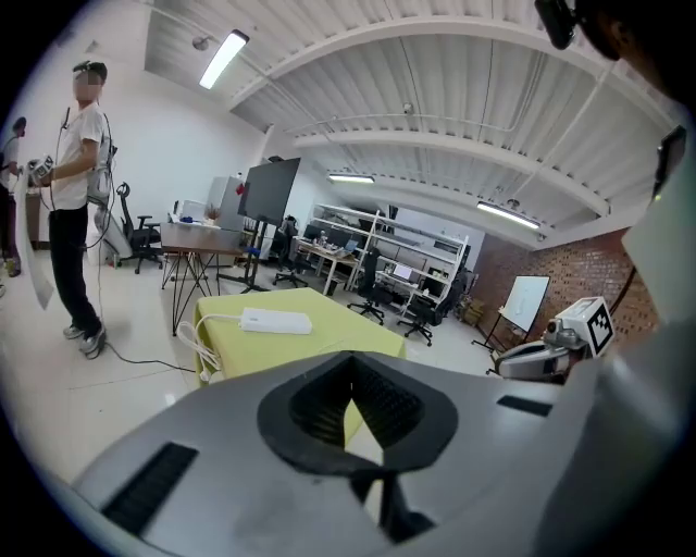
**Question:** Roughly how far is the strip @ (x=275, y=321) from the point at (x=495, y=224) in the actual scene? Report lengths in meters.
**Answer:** 4.33 m

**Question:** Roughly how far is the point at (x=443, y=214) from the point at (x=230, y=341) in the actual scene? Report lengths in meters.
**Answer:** 4.22 m

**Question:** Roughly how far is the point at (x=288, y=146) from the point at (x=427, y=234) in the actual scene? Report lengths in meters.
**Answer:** 3.58 m

